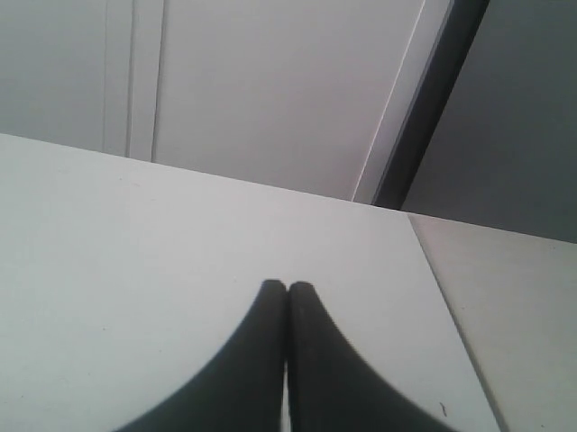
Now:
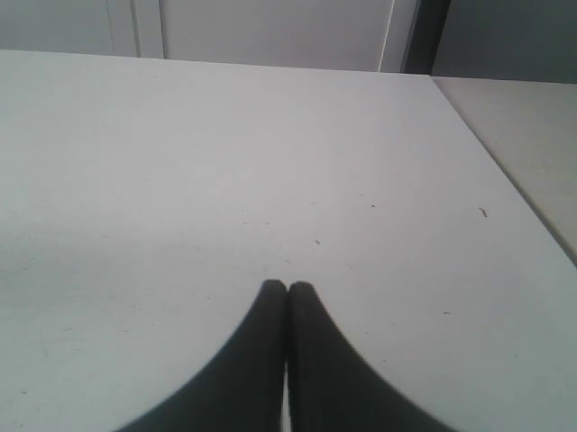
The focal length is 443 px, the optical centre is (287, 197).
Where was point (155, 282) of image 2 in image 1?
out of view
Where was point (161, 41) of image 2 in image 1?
[154, 118]
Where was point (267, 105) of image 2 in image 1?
[245, 235]
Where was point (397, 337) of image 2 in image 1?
out of view
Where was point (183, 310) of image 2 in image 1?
out of view
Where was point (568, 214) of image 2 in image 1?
[525, 414]
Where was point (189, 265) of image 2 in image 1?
out of view
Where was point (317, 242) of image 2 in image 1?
out of view
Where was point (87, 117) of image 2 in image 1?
[58, 235]
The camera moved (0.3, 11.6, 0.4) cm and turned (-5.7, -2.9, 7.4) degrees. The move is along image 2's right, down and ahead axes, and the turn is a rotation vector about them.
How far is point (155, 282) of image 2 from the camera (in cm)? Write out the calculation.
Match in image 1: out of view, so can't triangulate
Estimated depth ~ 32.6 cm
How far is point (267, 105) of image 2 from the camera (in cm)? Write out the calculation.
Match in image 1: (245, 235)
Lens distortion: small
Corrected for the turn = (245, 235) rotated by (5.7, 2.9, -7.4) degrees = (270, 195)
Parallax in y = 195 - 105 = 90 px
Pixels from centre = 195 - 197 = -2 px
Depth = (focal length * move down - pixels from centre * move ahead) / parallax = (443 * 11.6 - (-2) * 0.4) / 90 = (5138.8 - (-0.8)) / 90 = 5139.6 / 90 = 57.1 cm
